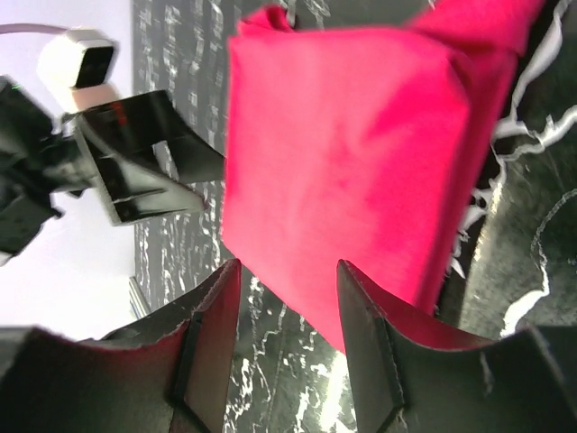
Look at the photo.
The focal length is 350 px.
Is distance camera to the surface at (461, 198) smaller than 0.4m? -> yes
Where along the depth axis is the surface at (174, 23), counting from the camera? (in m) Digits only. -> 0.482
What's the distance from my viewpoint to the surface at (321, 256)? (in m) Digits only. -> 0.234
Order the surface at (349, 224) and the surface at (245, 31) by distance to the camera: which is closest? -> surface at (349, 224)
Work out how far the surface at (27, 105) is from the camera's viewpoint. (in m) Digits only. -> 0.309
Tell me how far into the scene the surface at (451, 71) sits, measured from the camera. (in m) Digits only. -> 0.138
